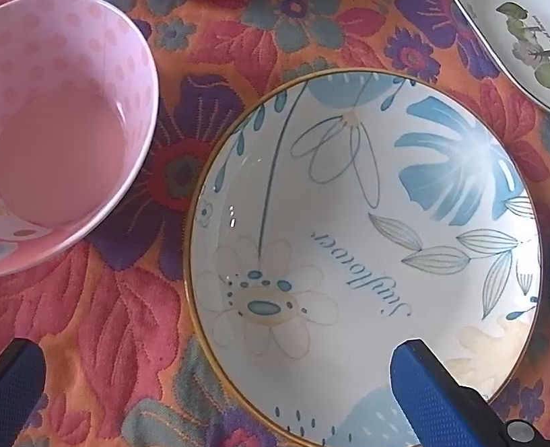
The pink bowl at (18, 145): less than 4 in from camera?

No.

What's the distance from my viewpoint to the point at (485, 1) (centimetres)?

Around 27.4 cm.

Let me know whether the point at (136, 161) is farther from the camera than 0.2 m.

No.

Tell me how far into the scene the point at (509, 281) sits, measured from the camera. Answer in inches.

Around 8.5 in.

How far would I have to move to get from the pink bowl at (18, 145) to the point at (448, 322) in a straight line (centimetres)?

Around 26.5 cm.

